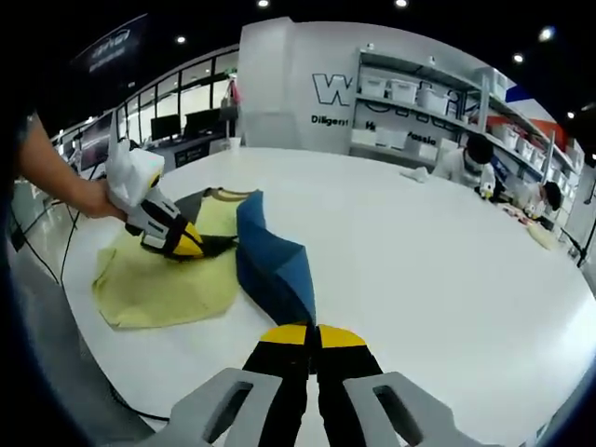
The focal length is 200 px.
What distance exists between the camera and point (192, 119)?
2.841 metres

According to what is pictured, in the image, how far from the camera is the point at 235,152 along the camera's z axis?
993 millimetres

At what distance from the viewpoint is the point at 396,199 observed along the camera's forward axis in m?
0.527

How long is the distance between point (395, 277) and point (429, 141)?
2693 mm

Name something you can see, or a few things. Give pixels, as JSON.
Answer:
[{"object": "garment", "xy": [270, 261]}]

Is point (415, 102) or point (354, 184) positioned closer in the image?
point (354, 184)

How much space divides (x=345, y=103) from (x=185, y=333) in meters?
2.758

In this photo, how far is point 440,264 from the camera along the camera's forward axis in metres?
0.298

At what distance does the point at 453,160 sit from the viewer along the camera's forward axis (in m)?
1.082

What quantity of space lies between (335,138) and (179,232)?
2.588 m

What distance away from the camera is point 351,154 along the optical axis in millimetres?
2403

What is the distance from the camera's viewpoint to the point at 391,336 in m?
0.190

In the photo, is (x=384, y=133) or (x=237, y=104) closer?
(x=384, y=133)

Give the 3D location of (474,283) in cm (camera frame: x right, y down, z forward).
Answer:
(29.7, 9.1, 25.3)

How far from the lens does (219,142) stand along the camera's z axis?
2228 millimetres

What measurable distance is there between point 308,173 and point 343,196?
0.210 m

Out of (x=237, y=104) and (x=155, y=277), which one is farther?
(x=237, y=104)

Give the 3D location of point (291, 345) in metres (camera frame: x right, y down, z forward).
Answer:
(-0.008, 0.051, 0.079)
